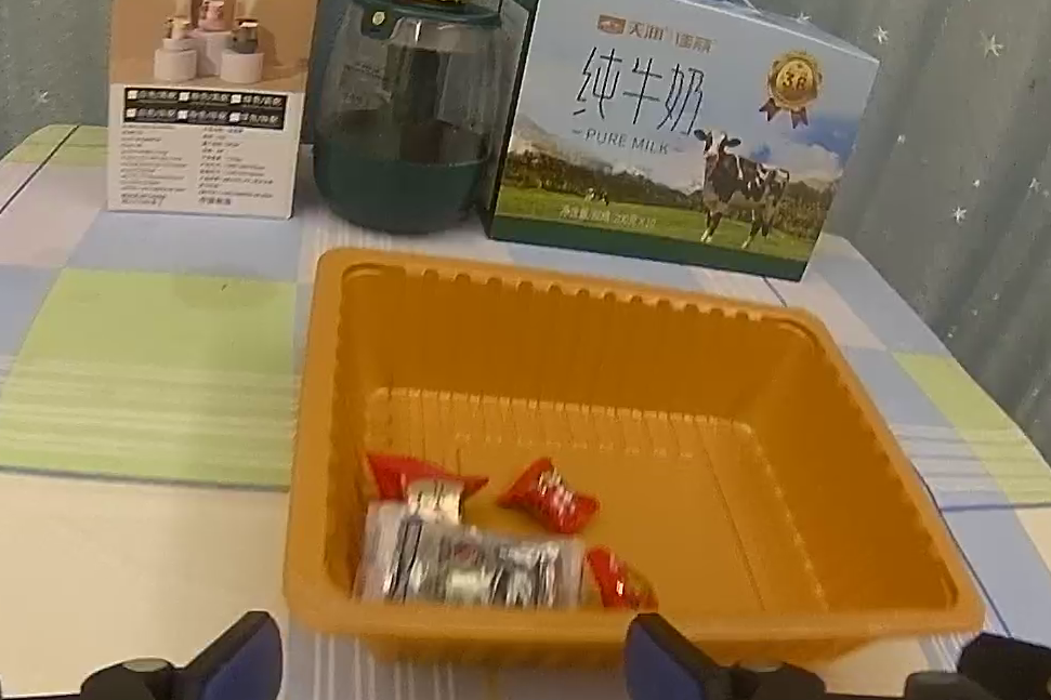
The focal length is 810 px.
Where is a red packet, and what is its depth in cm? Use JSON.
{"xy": [540, 491], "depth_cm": 35.0}
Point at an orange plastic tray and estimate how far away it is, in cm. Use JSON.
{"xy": [738, 457], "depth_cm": 41.8}
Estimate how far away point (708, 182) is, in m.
0.564
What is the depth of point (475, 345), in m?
0.400
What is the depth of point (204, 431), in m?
0.366
